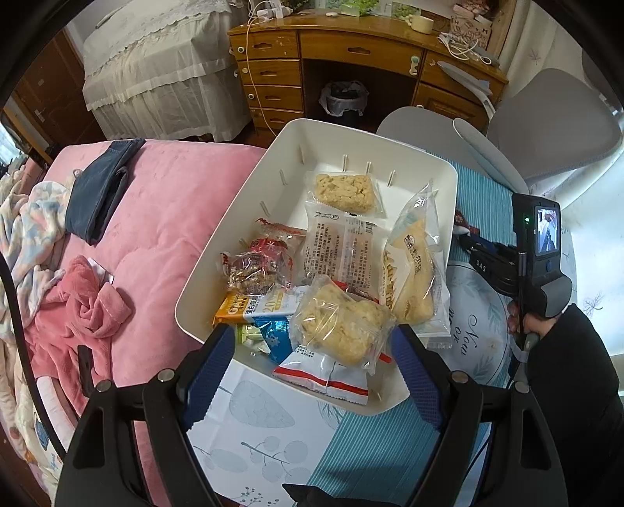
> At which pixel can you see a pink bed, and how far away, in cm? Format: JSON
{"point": [156, 218], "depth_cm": 52}
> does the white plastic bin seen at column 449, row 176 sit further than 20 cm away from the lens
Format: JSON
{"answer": true}
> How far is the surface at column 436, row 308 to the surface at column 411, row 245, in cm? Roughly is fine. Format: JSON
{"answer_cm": 6}
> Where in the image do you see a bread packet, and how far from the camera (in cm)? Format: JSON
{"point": [415, 273], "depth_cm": 20}
